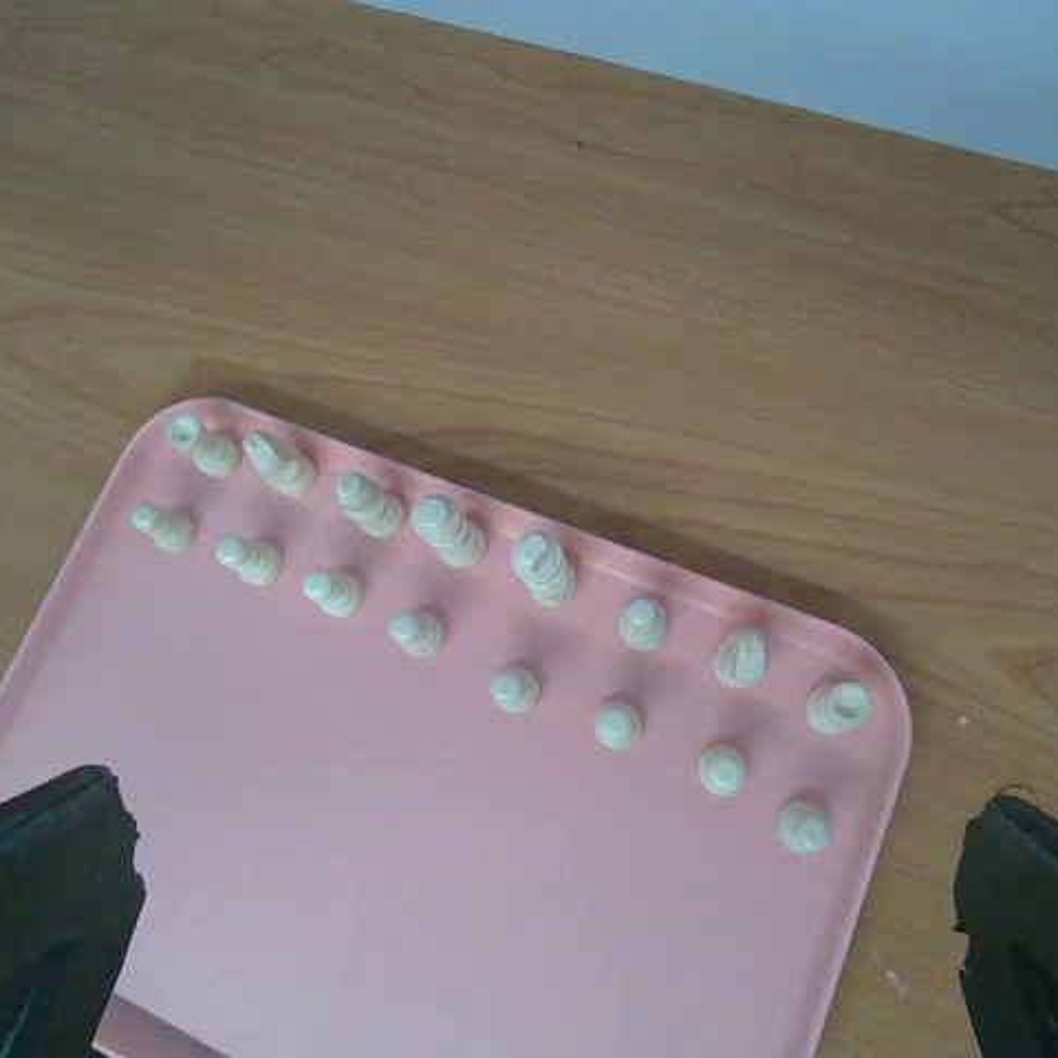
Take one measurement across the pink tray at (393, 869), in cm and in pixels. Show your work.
Actual size ≈ 31.2 cm
Opposite edges: (12, 667), (837, 972)
Apparent size = √((837 − 12)² + (972 − 667)²) = 880 px
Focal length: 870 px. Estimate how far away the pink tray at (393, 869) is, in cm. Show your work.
Distance = focal length × actual size ÷ apparent size = 870 × 31.2 ÷ 880 = 30.8 cm
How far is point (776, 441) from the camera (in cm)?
32.1
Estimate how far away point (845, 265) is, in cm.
33.6
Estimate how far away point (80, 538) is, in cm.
33.6
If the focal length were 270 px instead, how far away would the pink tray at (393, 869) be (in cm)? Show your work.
Distance = focal length × actual size ÷ apparent size = 270 × 31.2 ÷ 880 = 9.6 cm
